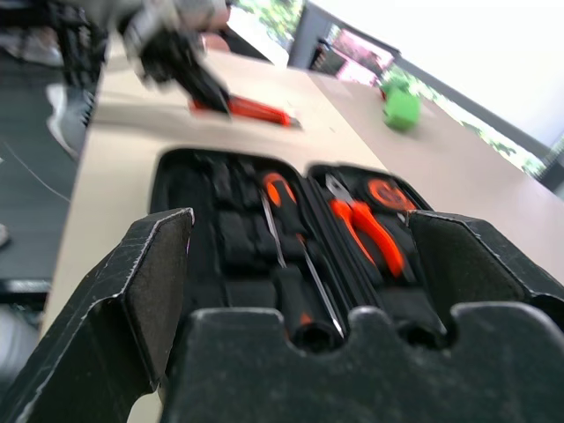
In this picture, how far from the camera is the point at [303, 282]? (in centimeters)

26 centimeters

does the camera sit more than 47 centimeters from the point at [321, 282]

No

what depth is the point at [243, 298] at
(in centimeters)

24 centimeters

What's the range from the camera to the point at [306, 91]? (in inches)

28 inches

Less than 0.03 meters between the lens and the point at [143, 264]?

No

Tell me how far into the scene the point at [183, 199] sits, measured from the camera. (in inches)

12 inches

